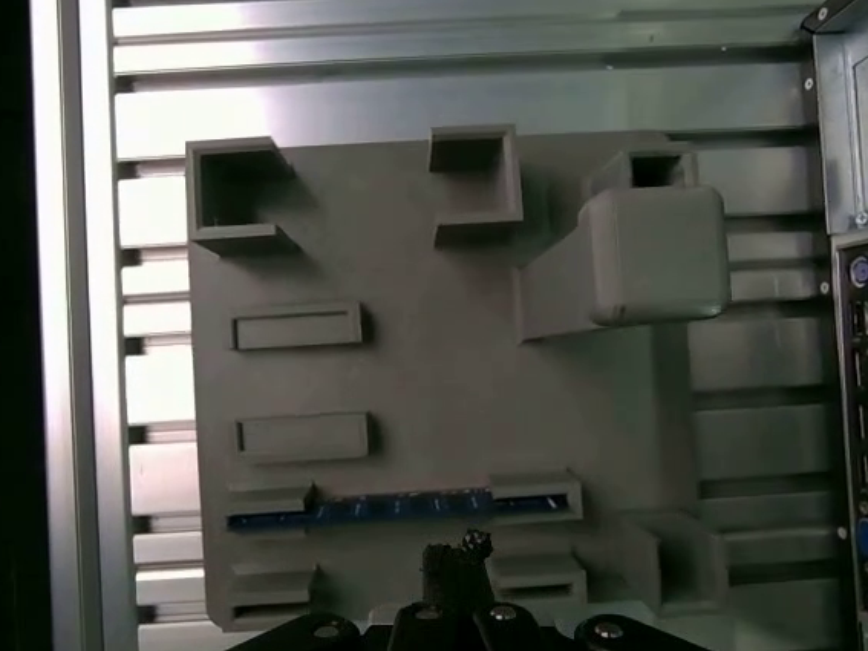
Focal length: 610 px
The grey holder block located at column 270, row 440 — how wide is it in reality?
about 1.9 centimeters
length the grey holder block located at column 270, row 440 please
about 5.4 centimeters
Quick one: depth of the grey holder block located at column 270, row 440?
about 25.4 centimeters
